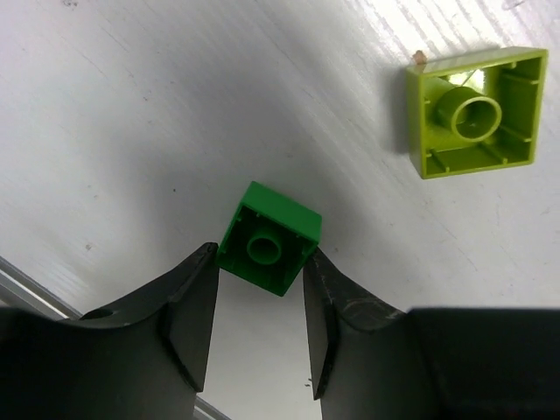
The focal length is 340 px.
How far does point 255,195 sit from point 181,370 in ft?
0.218

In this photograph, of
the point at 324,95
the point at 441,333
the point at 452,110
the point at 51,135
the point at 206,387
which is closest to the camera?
the point at 441,333

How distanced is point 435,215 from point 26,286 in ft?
0.695

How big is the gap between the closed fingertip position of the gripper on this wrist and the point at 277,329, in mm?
53

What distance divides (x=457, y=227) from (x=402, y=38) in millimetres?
75

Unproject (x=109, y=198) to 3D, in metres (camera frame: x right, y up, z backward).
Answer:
(-0.073, 0.007, -0.153)

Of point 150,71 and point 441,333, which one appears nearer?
point 441,333

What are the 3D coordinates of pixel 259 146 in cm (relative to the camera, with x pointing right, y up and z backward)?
(-0.5, 2.6, -13.3)

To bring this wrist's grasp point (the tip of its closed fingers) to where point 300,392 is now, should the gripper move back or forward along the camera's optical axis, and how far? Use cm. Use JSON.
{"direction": "forward", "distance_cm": 5.1}

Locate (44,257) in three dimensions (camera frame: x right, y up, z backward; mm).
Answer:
(-119, -23, -176)

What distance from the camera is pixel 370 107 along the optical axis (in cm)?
12.1

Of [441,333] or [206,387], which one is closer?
[441,333]

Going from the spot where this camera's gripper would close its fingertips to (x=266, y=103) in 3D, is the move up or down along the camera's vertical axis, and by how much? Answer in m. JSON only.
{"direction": "up", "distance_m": 0.057}

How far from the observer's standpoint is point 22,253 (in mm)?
176

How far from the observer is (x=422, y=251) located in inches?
5.73

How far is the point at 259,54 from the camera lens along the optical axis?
4.62 inches

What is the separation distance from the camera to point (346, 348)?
5.9cm

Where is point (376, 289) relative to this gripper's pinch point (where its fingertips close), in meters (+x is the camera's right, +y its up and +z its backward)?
(0.053, -0.018, -0.008)

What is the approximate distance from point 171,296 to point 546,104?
133mm

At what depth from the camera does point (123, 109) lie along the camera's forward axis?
0.133 metres

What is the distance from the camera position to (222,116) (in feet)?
0.424

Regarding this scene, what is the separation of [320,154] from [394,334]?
97 mm

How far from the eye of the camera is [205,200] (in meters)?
0.147

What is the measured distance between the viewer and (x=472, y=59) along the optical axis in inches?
3.80

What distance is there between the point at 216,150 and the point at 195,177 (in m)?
0.016

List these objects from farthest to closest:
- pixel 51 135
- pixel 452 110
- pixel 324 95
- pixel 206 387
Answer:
pixel 206 387 → pixel 51 135 → pixel 324 95 → pixel 452 110
